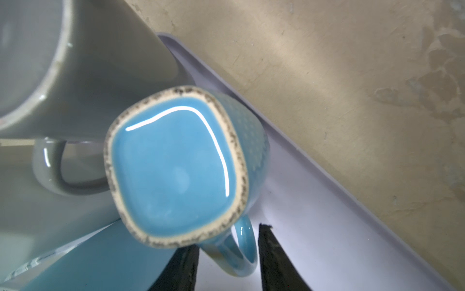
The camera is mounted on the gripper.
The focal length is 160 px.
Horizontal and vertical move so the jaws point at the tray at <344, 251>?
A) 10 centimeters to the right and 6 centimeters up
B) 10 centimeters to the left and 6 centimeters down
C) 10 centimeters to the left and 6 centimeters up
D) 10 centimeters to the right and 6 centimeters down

D)

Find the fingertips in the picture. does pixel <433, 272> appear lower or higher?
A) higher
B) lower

B)

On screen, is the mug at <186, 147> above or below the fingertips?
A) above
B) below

A)

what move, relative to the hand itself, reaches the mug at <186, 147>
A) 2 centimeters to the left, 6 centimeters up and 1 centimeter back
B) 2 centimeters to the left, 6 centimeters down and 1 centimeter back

A)

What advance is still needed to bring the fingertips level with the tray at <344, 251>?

3 centimeters

